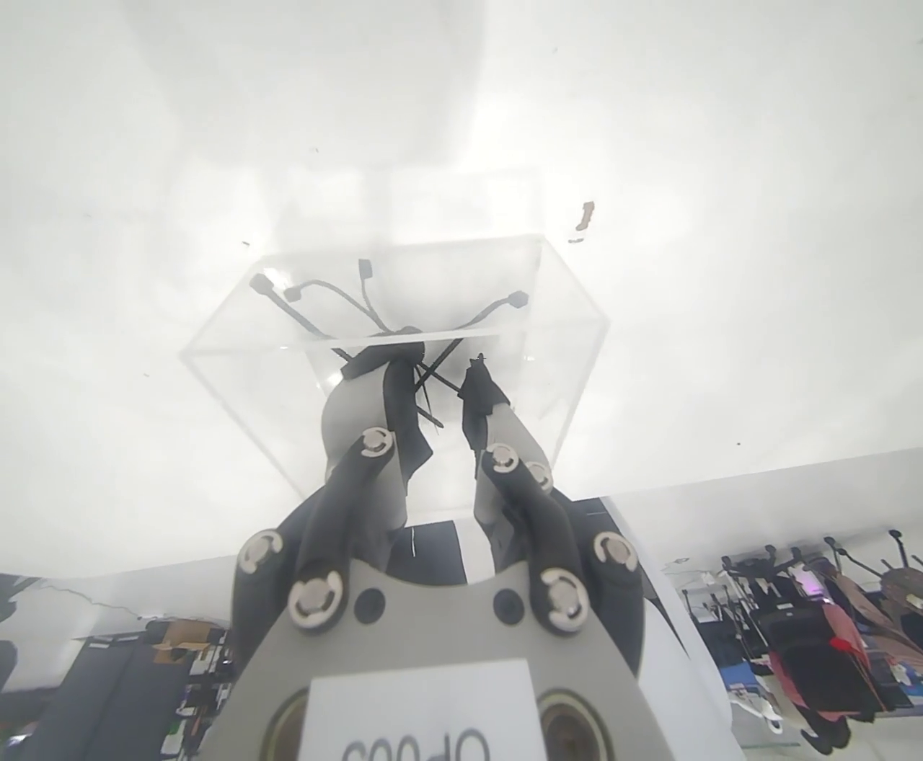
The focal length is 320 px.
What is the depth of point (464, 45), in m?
0.07
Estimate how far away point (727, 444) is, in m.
0.20
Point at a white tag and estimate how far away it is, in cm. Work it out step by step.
Position in the image: (469, 712)
Endpoints: (307, 710), (536, 710)
Apparent size = 536 − 307 = 229 px
Physical size ≈ 3.5 cm
Distance = focal length × physical size ÷ apparent size = 320 × 3.5 ÷ 229 = 4.9 cm
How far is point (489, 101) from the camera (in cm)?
7.6
